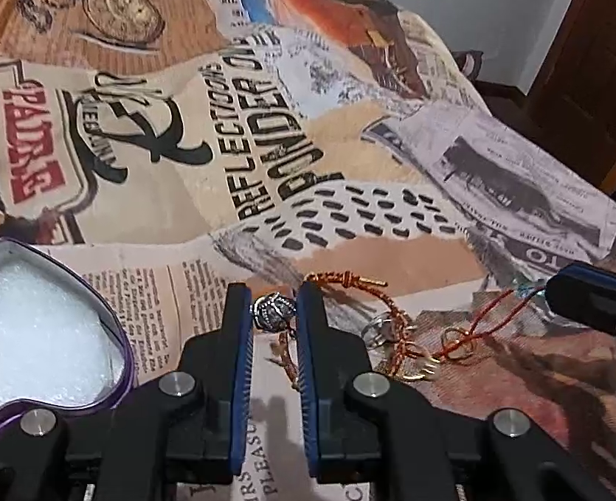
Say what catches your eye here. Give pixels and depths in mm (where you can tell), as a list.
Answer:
- small silver earring (273, 312)
- printed bedspread (201, 150): 312 mm
- purple heart-shaped tin (21, 358): 162 mm

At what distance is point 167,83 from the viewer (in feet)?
1.343

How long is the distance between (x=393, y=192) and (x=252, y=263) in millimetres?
108

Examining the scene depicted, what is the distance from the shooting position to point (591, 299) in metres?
0.147

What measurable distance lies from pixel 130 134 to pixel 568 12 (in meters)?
2.230

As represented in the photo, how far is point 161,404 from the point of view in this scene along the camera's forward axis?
0.075 metres

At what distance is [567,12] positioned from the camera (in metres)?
1.705

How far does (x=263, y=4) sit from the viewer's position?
27.35 inches

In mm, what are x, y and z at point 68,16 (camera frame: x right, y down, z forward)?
(-294, -280, 445)

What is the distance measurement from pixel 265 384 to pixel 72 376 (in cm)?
8.0

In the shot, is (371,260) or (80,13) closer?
(371,260)

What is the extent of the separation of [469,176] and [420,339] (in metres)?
0.203

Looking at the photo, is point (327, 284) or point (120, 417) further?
point (327, 284)

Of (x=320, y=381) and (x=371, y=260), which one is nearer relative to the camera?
(x=320, y=381)

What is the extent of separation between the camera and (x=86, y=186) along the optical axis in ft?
0.870

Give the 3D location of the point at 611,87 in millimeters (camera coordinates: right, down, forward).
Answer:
(1357, -652, 1575)

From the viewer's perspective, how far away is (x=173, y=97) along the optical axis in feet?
1.085

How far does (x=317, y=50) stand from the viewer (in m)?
0.490
